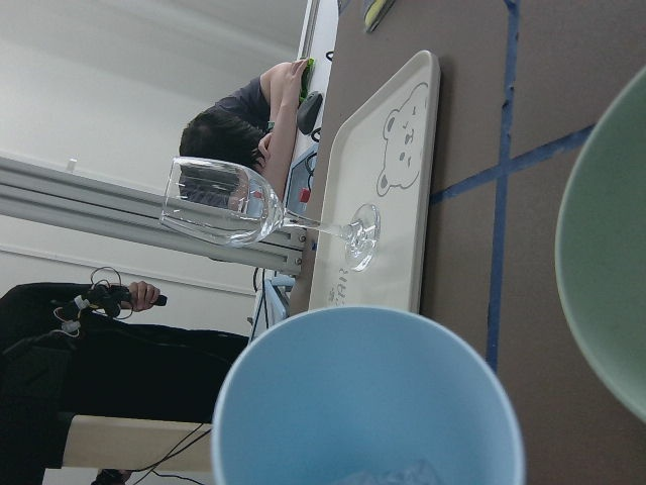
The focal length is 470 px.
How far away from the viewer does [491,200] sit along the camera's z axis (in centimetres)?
31.2

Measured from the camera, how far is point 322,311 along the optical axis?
18.0cm

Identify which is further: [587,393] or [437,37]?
[437,37]

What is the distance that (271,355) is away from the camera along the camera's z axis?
17.4 centimetres

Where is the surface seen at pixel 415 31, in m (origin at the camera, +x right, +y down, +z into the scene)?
(0.093, -0.217, 0.477)

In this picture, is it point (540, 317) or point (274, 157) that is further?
point (274, 157)

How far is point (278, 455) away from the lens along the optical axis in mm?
173

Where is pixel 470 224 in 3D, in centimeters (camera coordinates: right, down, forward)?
(10.2, -1.4, 32.6)

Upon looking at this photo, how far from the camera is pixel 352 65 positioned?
0.637m

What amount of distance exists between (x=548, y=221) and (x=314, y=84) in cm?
102.9

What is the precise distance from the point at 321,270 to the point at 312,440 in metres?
0.382

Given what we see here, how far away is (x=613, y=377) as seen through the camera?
0.497ft

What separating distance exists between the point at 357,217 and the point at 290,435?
33.9cm

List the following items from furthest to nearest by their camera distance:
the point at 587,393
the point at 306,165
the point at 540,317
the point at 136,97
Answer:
1. the point at 136,97
2. the point at 306,165
3. the point at 540,317
4. the point at 587,393

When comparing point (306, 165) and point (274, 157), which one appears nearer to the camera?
point (306, 165)

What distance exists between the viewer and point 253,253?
627 millimetres

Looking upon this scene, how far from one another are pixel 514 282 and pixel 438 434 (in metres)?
0.134

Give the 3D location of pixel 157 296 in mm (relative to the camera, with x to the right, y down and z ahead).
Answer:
(-487, 150, 1381)

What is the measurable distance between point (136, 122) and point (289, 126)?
151.5 centimetres

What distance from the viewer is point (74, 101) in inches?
91.70

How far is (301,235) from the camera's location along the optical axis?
2.126 ft

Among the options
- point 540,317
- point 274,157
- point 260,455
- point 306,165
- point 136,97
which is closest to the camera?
point 260,455

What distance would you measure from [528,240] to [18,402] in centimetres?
112.1
